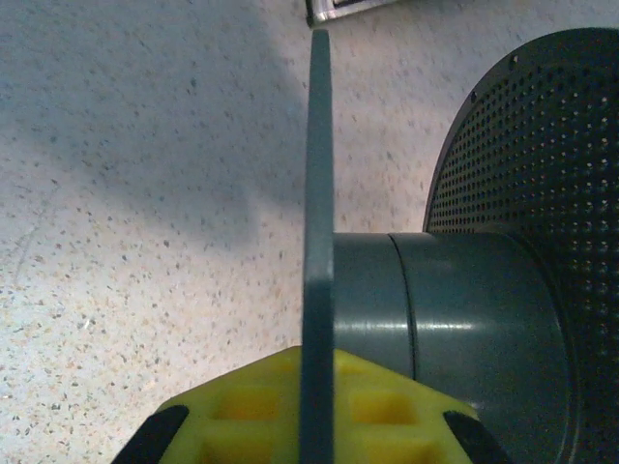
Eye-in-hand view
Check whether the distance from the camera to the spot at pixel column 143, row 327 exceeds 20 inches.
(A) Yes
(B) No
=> B
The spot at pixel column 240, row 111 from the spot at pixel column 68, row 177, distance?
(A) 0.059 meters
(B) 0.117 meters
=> B
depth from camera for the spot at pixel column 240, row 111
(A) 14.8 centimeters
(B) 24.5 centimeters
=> B
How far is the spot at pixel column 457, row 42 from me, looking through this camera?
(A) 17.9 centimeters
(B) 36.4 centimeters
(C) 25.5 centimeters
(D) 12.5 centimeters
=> C
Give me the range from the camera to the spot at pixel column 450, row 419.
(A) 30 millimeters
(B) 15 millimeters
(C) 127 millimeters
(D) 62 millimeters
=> D
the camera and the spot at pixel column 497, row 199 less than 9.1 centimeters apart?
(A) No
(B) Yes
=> A
